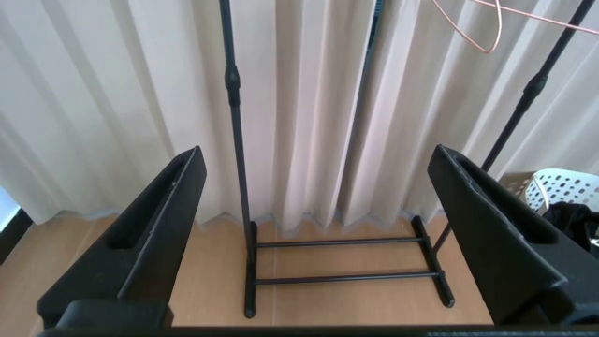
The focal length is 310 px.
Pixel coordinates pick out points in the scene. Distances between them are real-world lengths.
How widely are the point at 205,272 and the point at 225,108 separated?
0.69 m

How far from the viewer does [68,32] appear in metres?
0.80

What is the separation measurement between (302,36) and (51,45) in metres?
0.69

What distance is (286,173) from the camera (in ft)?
3.75

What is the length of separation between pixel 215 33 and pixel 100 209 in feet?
3.39

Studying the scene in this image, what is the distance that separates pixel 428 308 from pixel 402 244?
28.3 centimetres

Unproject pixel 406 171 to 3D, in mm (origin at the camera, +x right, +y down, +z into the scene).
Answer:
(421, 11, 1162)

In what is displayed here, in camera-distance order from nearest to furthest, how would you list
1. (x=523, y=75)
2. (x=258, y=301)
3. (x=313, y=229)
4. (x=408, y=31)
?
1. (x=408, y=31)
2. (x=523, y=75)
3. (x=258, y=301)
4. (x=313, y=229)

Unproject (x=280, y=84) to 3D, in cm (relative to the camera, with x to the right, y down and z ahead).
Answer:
(-4.7, -25.6, 93.3)

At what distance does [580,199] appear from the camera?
4.238 ft

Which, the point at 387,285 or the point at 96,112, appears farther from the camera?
the point at 387,285

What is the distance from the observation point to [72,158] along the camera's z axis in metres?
1.14

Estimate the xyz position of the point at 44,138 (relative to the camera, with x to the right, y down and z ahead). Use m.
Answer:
(-0.877, -0.107, 1.062)

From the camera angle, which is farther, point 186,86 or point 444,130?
point 444,130

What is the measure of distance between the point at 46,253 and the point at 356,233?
1334 millimetres

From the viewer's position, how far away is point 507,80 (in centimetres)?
92.6

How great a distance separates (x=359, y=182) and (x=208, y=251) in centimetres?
70.9

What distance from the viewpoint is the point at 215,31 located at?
810 mm

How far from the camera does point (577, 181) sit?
1269 millimetres

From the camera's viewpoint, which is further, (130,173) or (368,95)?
(130,173)

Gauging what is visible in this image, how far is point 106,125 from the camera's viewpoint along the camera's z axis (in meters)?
1.03

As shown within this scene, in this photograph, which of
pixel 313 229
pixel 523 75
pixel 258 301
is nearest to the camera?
pixel 523 75

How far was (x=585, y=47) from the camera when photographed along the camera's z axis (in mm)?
859
